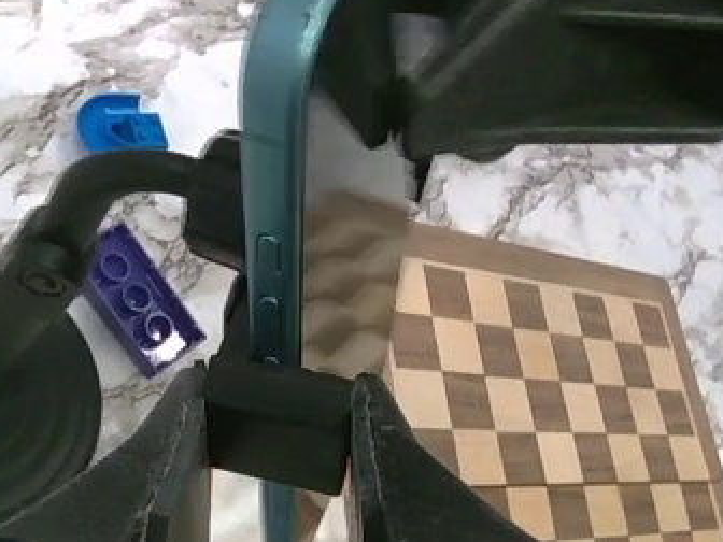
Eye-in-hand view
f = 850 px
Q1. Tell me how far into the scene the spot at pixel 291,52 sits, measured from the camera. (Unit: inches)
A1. 4.3in.

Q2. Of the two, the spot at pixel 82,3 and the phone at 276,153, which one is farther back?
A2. The spot at pixel 82,3.

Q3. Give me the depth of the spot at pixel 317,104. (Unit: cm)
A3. 11.9cm.

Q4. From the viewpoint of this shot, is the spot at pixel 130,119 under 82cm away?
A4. Yes.

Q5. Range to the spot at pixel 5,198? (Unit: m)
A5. 0.349m.

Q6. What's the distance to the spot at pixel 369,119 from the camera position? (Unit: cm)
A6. 14.6cm.

